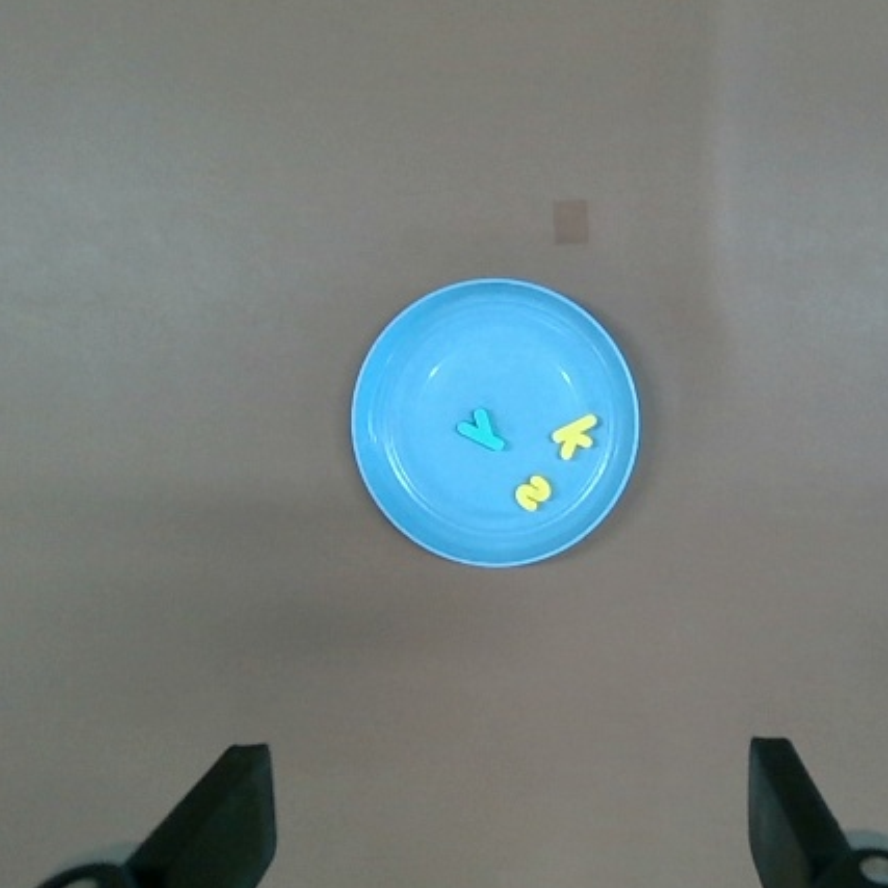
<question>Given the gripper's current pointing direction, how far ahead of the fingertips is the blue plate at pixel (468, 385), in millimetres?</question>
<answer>411 mm</answer>
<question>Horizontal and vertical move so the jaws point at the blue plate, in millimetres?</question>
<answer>59 mm left; 73 mm up</answer>
